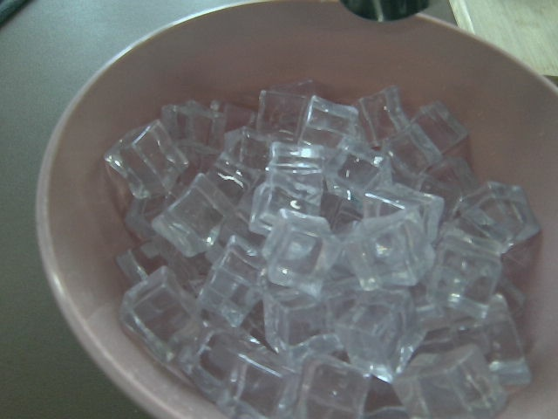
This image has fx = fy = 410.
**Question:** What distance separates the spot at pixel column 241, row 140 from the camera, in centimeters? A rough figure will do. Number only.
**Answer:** 20

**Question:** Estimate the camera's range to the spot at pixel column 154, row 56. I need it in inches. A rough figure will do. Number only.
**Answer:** 7

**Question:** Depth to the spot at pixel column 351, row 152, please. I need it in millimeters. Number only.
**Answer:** 192

